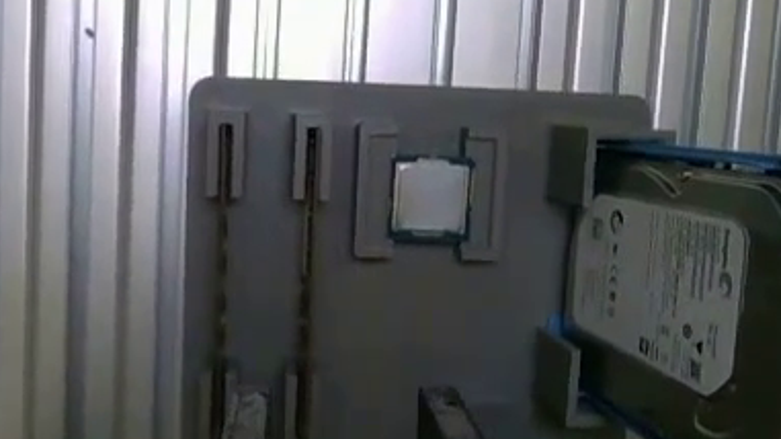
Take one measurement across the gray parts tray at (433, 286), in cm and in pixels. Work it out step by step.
Physical size ≈ 17.0 cm
Edge pixels: (186, 290), (560, 305)
Apparent size = √((560 - 186)² + (305 - 290)²) = 374 px
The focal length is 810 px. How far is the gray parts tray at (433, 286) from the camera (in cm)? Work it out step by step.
Distance = focal length · physical size / apparent size = 810 · 17.0 / 374 = 36.8 cm
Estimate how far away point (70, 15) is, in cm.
35.0
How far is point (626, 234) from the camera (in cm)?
31.5
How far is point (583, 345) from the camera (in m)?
0.347
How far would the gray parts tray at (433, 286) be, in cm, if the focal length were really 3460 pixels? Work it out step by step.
Distance = focal length · physical size / apparent size = 3460 · 17.0 / 374 = 157.3 cm
